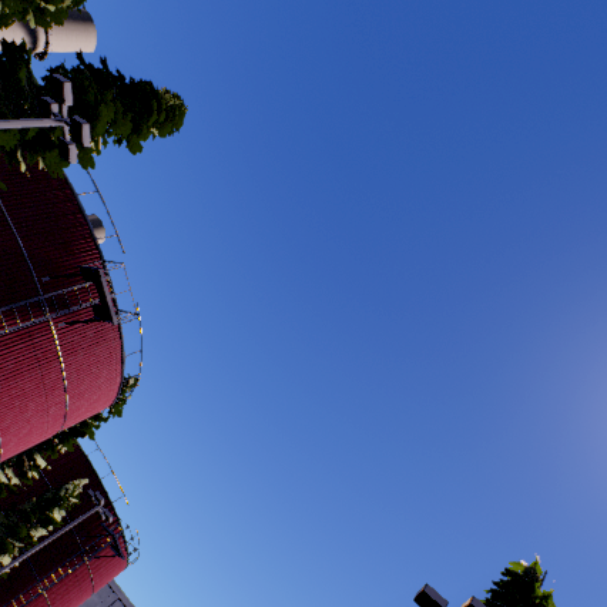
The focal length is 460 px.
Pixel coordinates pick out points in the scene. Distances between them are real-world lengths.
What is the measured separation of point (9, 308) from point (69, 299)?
8.07 ft

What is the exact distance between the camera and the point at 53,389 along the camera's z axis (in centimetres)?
2058

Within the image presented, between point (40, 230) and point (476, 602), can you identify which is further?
point (40, 230)

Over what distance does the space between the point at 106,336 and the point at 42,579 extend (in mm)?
20290

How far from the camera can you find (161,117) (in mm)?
19867

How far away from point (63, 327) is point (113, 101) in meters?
9.48

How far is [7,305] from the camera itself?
17805 millimetres

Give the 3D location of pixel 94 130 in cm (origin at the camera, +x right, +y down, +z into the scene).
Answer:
(-784, -634, 1762)

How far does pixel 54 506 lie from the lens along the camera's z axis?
27.2 meters

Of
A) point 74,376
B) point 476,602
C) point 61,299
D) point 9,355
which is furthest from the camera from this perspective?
point 74,376

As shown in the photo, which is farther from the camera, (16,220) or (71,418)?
(71,418)

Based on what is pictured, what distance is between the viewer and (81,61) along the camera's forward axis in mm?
18168

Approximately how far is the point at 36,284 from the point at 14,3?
35.0 ft

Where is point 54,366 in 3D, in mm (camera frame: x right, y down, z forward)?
(-11174, 2966, 20079)

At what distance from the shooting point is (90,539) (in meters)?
31.8

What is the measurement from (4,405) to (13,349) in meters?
2.65

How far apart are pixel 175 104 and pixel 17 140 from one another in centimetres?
740

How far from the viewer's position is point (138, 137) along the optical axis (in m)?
19.6

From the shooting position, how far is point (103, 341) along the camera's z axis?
21.6 m

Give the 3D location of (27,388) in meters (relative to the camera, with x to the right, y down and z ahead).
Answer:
(-12.07, 3.82, 19.47)

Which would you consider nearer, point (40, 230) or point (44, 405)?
point (40, 230)

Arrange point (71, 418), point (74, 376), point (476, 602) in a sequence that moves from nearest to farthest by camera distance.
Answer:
point (476, 602)
point (74, 376)
point (71, 418)

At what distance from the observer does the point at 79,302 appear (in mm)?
20243
